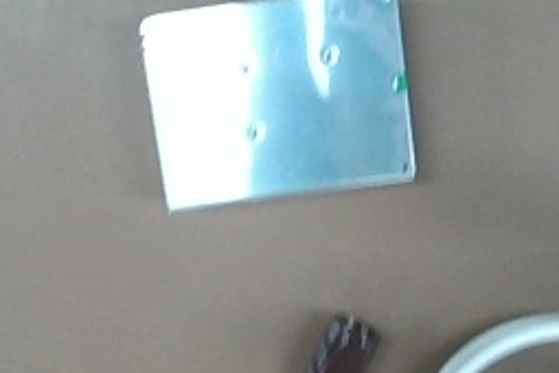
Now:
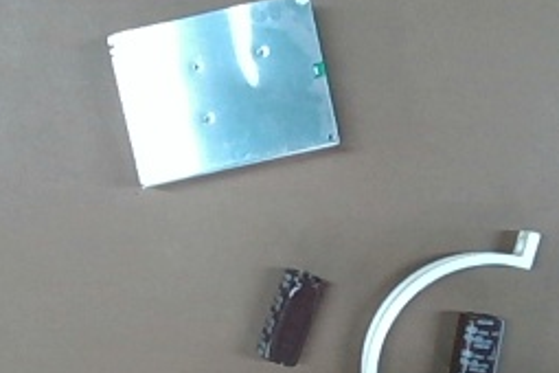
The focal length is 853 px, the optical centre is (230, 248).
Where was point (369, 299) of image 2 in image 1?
[429, 360]
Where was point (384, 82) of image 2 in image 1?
[477, 100]
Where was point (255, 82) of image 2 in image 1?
[319, 92]
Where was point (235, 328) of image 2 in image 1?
out of view
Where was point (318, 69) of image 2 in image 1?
[398, 82]
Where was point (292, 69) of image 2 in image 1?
[366, 79]
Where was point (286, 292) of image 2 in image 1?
[331, 343]
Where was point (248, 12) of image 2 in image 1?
[318, 3]
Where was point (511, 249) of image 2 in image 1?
out of view
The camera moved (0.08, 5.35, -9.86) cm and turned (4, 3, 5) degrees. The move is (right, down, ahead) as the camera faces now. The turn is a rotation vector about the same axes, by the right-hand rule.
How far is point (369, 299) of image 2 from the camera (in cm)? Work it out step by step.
Same point in image 1: (429, 360)
Lens distortion: small
Without the rotation = (429, 360) rotated by (-4, -3, -5) degrees = (396, 404)
Parallax in y = 404 − 299 = 105 px
Pixels from centre = 404 − 248 = 156 px
Depth = (focal length × move down − pixels from centre × move ahead) / parallax = (853 × 5.35 − 156 × (-9.86)) / 105 = (4563.55 − (-1538.16)) / 105 = 6101.71 / 105 = 58.1 cm
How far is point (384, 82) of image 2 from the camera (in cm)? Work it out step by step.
Same point in image 1: (477, 100)
Lens distortion: small
Without the rotation = (477, 100) rotated by (-4, -3, -5) degrees = (416, 144)
Parallax in y = 144 − 82 = 62 px
Pixels from centre = 144 − 248 = -104 px
Depth = (focal length × move down − pixels from centre × move ahead) / parallax = (853 × 5.35 − (-104) × (-9.86)) / 62 = (4563.55 − 1025.44) / 62 = 3538.11 / 62 = 57.1 cm
